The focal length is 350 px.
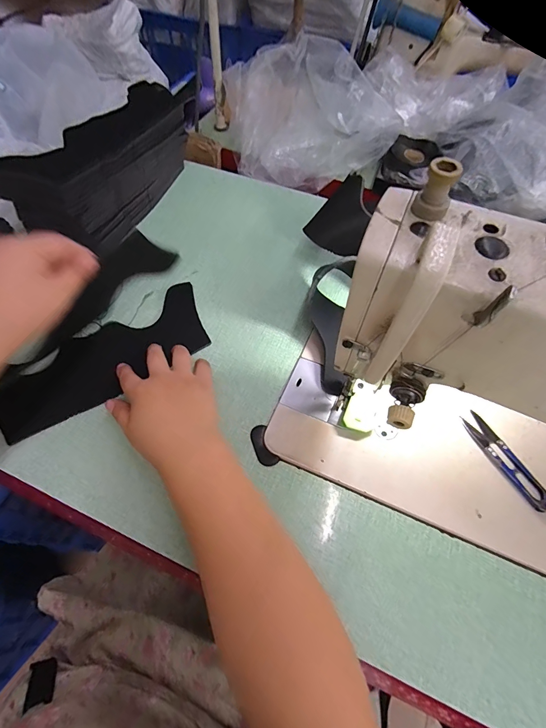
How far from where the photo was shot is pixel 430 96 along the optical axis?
637 millimetres

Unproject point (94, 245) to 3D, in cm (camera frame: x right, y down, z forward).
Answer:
(-24.0, -15.9, 47.4)

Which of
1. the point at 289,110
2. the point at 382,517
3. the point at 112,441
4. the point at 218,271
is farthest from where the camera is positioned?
the point at 289,110

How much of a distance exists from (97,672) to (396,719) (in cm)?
82.5

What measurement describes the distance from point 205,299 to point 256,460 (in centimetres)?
21.6

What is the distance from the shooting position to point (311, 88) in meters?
0.63

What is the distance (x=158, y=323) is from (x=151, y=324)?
0.01m

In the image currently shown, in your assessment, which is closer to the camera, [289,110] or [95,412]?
[95,412]

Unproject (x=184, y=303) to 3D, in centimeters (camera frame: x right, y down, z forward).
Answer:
(-11.1, -7.6, 44.3)

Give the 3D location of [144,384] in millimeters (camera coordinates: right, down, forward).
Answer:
(-122, 19, 334)

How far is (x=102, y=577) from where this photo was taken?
0.48 m

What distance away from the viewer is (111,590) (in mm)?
465

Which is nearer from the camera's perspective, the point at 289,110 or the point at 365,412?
the point at 365,412

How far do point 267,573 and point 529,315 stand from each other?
0.22m

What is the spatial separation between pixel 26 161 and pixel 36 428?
328mm

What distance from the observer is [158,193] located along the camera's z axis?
53.5 centimetres

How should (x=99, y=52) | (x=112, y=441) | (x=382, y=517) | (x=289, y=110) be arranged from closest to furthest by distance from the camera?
1. (x=382, y=517)
2. (x=112, y=441)
3. (x=289, y=110)
4. (x=99, y=52)

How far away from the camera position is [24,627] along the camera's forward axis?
766 millimetres

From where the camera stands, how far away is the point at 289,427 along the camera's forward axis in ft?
1.18

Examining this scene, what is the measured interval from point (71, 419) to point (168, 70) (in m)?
2.06

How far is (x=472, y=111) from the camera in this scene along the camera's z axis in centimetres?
56.7

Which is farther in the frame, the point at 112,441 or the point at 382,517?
the point at 112,441

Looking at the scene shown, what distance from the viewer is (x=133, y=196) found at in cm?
49.2
